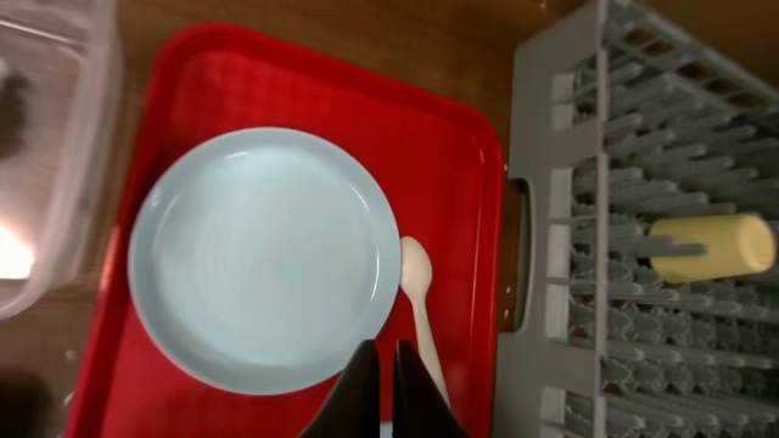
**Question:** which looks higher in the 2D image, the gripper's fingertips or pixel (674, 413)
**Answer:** the gripper's fingertips

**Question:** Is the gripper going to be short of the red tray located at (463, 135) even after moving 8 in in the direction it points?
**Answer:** yes

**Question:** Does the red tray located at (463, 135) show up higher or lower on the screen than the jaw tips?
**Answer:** higher

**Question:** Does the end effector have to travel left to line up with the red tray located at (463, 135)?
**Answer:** no

